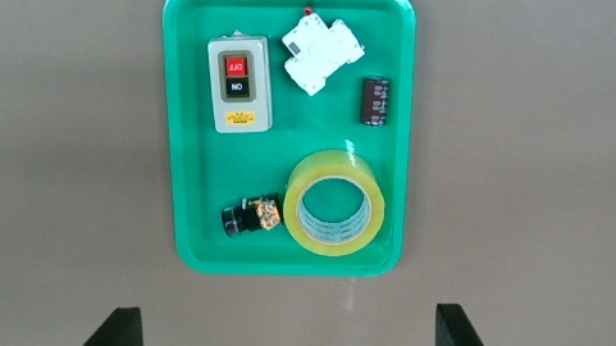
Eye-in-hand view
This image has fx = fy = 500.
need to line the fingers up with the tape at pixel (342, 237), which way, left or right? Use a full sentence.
With the gripper as reference, the tape at pixel (342, 237) sits to the right.
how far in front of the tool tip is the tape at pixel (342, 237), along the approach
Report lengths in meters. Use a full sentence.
Projected onto the approach axis, the distance from the fingertips to the tape at pixel (342, 237) comes to 0.387m.
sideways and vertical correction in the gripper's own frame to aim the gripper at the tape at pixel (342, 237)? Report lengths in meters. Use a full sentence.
The sideways and vertical offset from the gripper's axis to the tape at pixel (342, 237) is 0.032m to the right and 0.096m down.
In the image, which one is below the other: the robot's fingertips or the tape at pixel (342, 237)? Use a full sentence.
The robot's fingertips appear below the tape at pixel (342, 237) in the image.
